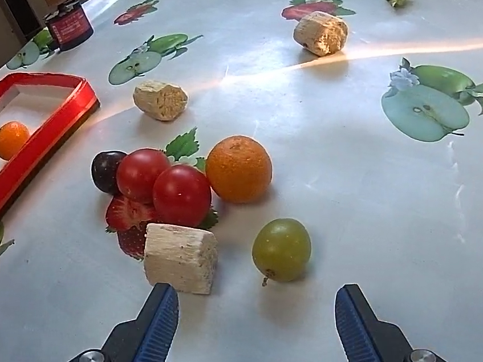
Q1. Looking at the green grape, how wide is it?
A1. Roughly 1.0 inches

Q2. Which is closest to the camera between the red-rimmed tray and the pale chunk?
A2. The pale chunk

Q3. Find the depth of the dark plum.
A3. Roughly 7.9 inches

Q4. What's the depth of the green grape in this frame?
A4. Roughly 5.8 inches

